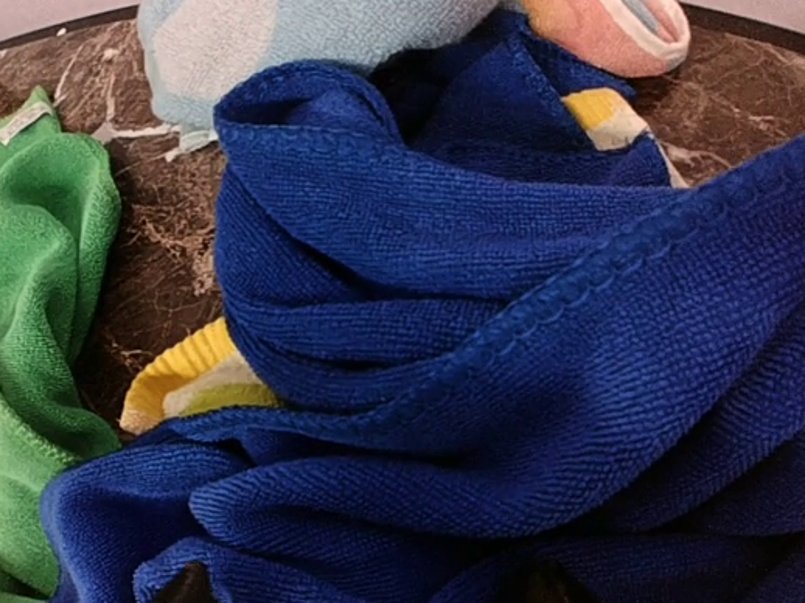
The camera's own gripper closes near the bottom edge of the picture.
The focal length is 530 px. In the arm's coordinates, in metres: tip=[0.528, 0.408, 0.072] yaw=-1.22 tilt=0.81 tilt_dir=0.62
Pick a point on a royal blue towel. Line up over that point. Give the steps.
Royal blue towel: pixel (536, 352)
Where the gripper would land: (371, 591)
Offset right in the image ≈ 0.032 m
Offset up in the image ≈ 0.039 m
Image right, in the arm's axes = (cos(yaw), sin(yaw)) = (cos(-1.22), sin(-1.22)) = (0.344, -0.939)
Image up, in the arm's axes = (-sin(yaw), cos(yaw)) = (0.939, 0.344)
Move = offset right · image right + offset up · image up = 0.032 · (0.344, -0.939) + 0.039 · (0.939, 0.344) = (0.048, -0.017) m
Target = tip + move = (0.528, 0.408) + (0.048, -0.017) = (0.576, 0.391) m
Length of the move = √(0.048² + (-0.017)²) = 0.051 m
Lined up before moving (within 0.02 m)? 0.051 ≥ 0.02, so no
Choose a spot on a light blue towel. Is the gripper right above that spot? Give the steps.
Light blue towel: pixel (226, 13)
Where the gripper would land: (371, 591)
Offset right in the image ≈ -0.036 m
Offset up in the image ≈ 0.145 m
Image right, in the arm's axes = (cos(yaw), sin(yaw)) = (cos(-1.22), sin(-1.22)) = (0.344, -0.939)
Image up, in the arm's axes = (-sin(yaw), cos(yaw)) = (0.939, 0.344)
Move = offset right · image right + offset up · image up = -0.036 · (0.344, -0.939) + 0.145 · (0.939, 0.344) = (0.124, 0.084) m
Target = tip + move = (0.528, 0.408) + (0.124, 0.084) = (0.652, 0.492) m
Length of the move = √(0.124² + 0.084²) = 0.150 m
Lined up (within 0.02 m)? 0.150 ≥ 0.02, so no
